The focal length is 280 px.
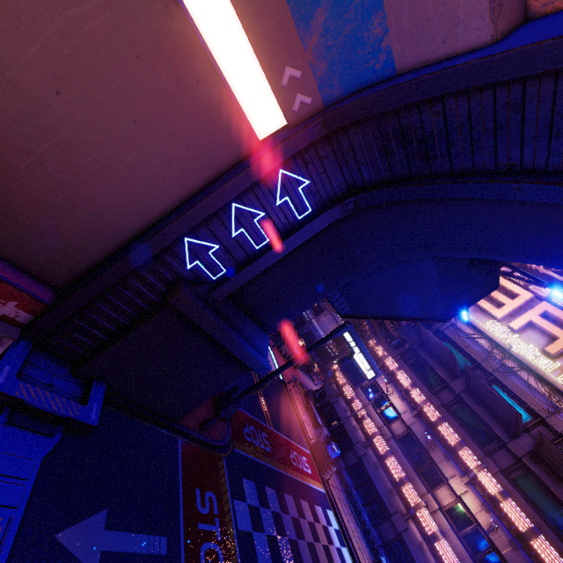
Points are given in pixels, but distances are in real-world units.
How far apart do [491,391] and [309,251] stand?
59.8 feet

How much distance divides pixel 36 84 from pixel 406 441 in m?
28.1

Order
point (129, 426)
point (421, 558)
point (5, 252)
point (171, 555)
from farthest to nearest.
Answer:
point (421, 558) → point (129, 426) → point (171, 555) → point (5, 252)

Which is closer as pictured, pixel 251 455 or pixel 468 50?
pixel 468 50

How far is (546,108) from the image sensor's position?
167 inches

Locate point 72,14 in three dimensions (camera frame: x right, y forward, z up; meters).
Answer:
(-3.49, 4.70, 4.46)

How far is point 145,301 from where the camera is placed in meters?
7.48

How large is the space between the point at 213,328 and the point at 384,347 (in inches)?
958

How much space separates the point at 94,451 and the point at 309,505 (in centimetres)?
1333

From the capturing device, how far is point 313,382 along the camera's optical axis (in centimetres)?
4025

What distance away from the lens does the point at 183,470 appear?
9195 mm

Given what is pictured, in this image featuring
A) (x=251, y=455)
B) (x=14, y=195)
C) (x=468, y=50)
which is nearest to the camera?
(x=468, y=50)

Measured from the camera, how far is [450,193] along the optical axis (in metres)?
6.07

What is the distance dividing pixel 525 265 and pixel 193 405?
33.5m

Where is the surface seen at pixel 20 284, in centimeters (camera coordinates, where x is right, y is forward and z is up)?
(-591, 638, -7)

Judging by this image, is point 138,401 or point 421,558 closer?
point 138,401

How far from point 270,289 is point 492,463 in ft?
70.0

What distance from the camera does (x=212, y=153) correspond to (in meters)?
6.63

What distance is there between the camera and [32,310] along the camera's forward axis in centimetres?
667

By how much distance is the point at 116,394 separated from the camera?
8.38 meters

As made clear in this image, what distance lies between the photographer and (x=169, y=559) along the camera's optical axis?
7023mm

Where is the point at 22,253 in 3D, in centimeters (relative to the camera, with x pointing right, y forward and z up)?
(-594, 645, 63)

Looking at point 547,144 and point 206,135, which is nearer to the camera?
point 547,144
